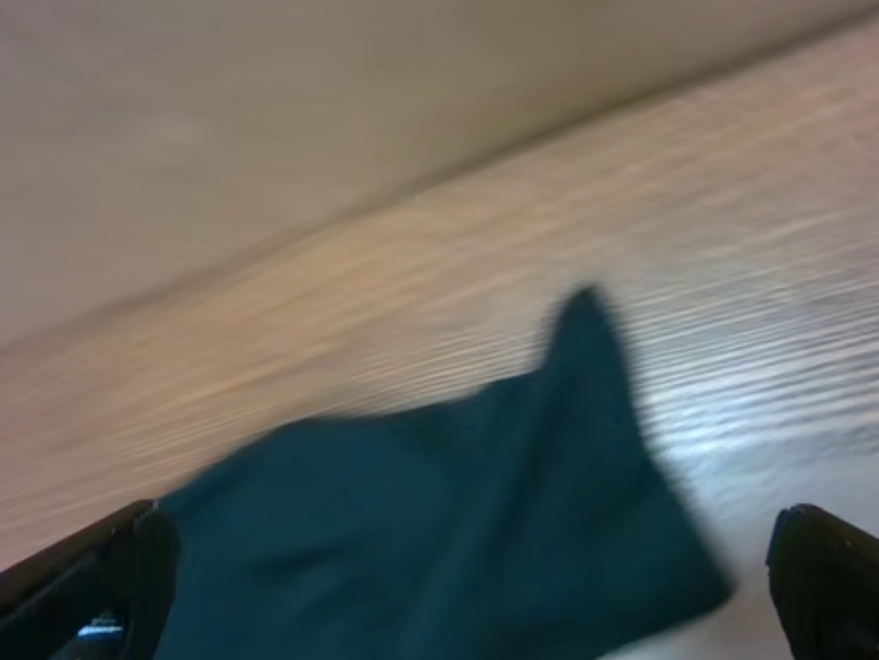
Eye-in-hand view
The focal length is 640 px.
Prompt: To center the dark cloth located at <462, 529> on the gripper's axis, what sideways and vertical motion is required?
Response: Left: 0.5 centimeters / down: 13.4 centimeters.

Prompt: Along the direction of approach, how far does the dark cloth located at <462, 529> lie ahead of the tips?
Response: 14.0 centimeters.

